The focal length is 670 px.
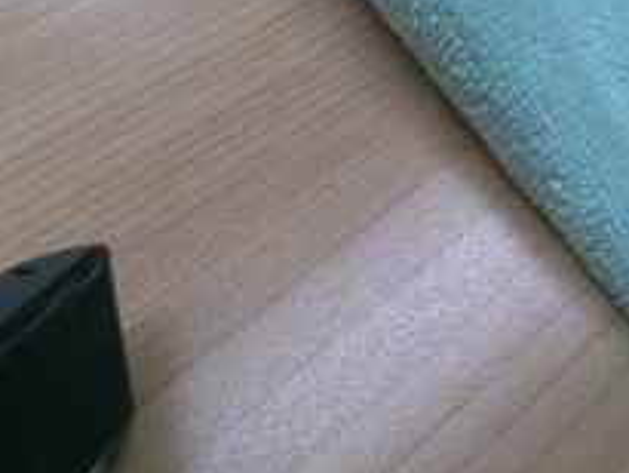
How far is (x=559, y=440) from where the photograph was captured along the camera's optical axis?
89 mm

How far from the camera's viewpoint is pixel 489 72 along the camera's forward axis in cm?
9.6

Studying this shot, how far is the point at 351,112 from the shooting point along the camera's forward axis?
11.8 centimetres

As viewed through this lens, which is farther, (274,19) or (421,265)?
(274,19)

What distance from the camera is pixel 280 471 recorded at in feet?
0.299

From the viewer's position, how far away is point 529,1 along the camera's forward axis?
10.1 centimetres

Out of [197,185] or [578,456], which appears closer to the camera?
[578,456]

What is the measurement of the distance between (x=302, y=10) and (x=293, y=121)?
1.00 inches

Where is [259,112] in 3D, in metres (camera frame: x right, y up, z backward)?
(-0.009, 0.021, -0.119)

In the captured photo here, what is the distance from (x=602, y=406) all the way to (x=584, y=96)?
0.152 feet

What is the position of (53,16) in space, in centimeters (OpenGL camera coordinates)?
(-4.8, 4.1, -13.3)

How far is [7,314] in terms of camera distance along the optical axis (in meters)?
0.070

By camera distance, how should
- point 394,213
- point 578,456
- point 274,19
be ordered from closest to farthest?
point 578,456 → point 394,213 → point 274,19

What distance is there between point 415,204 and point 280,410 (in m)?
0.039

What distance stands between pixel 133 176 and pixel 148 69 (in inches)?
0.88

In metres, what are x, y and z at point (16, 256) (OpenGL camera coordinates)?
(-0.046, -0.003, -0.110)

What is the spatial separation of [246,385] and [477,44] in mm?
60

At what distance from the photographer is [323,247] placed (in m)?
0.106

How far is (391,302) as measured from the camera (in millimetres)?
101

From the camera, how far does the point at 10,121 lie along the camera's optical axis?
123 mm

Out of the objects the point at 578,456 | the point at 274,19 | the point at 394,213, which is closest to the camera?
the point at 578,456

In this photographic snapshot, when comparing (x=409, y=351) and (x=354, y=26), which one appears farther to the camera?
(x=354, y=26)

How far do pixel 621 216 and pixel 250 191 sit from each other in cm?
5.8
